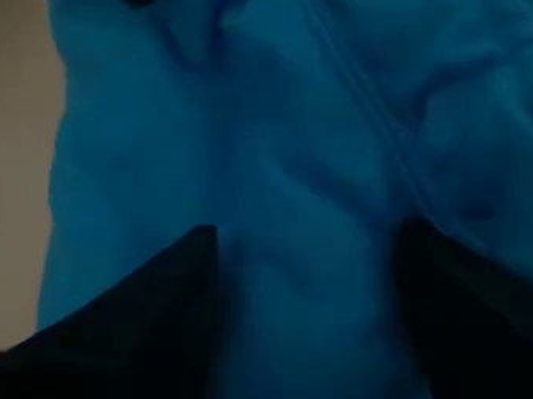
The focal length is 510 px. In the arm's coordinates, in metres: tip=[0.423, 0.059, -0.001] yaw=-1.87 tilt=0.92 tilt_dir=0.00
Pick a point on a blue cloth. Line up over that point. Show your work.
Blue cloth: at (385, 77)
Where the gripper would land: (310, 243)
Error right in the image ≈ 0.021 m
Error up in the image ≈ 0.030 m
Image right, in the arm's axes = (cos(yaw), sin(yaw)) = (cos(-1.87), sin(-1.87)) = (-0.295, -0.956)
Image up, in the arm's axes = (-sin(yaw), cos(yaw)) = (0.956, -0.295)
Move = error right · image right + error up · image up = 0.021 · (-0.295, -0.956) + 0.030 · (0.956, -0.295) = (0.022, -0.029) m
New position = tip + move = (0.423, 0.059) + (0.022, -0.029) = (0.445, 0.030) m
Distance to move = √(0.022² + (-0.029)²) = 0.036 m
Already lined up (within 0.02 m)? 0.036 ≥ 0.02, so no
